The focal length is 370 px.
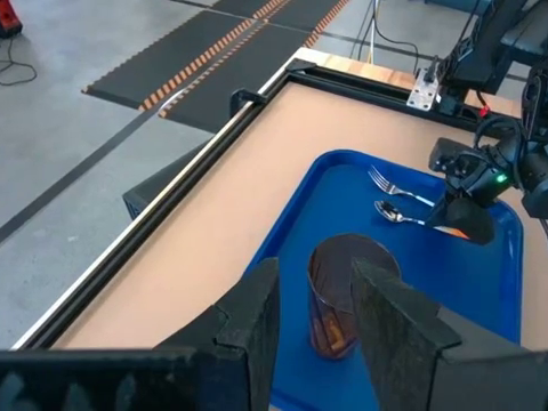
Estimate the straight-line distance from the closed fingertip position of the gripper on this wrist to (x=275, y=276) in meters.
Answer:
0.021

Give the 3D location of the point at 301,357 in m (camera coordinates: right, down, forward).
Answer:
(0.036, 0.194, 0.466)

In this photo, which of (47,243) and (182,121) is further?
(182,121)

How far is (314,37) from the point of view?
3.034 metres

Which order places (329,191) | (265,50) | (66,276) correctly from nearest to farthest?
1. (329,191)
2. (66,276)
3. (265,50)

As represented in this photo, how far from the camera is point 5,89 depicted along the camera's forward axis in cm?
235.1

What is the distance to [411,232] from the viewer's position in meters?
0.629

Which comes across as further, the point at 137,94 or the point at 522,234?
the point at 137,94

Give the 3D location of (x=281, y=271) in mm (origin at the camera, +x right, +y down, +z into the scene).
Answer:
(12, 101, 567)

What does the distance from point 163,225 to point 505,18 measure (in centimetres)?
64.5

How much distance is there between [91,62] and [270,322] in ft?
9.946

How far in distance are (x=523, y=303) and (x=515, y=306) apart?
6.2cm

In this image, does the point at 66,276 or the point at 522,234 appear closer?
the point at 522,234

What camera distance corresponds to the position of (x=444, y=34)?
327.7cm

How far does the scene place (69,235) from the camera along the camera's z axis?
5.282 ft

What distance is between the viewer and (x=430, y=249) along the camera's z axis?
1.985 feet

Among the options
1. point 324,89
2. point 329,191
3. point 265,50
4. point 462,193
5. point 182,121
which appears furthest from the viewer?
point 265,50

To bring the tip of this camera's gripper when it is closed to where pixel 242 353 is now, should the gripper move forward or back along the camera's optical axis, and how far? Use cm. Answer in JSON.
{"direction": "back", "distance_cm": 5.2}

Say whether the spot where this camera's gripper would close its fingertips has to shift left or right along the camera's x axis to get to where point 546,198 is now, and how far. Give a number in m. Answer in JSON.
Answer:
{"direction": "right", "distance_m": 0.282}

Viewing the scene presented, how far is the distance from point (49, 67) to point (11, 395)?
3.089 m

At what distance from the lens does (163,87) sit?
2.430m

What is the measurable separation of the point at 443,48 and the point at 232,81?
73.64 inches

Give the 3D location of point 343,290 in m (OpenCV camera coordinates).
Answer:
(0.079, 0.097, 0.417)

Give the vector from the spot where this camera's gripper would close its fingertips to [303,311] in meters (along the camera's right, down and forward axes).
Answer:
(0.028, 0.128, 0.405)

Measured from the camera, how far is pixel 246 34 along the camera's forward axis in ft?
9.843

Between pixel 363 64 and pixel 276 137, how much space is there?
427mm

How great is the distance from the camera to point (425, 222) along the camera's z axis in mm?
593
